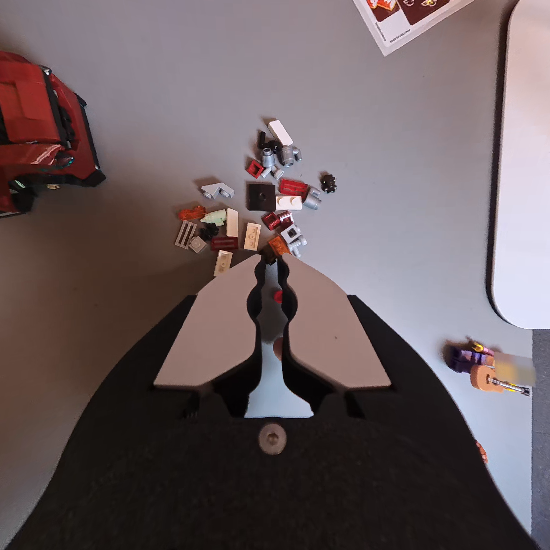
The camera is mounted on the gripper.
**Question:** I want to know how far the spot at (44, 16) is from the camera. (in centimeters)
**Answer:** Estimated at 13.0 cm.

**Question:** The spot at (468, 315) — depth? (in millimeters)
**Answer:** I'd estimate 166 mm.

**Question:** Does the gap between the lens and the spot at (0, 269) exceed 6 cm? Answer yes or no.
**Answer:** Yes.

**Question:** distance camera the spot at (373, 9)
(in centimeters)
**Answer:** The spot at (373, 9) sits about 14.8 cm away.

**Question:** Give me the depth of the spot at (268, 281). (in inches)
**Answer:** Roughly 6.0 in.

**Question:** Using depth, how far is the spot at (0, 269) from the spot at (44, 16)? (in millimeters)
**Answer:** I'd say 145 mm.

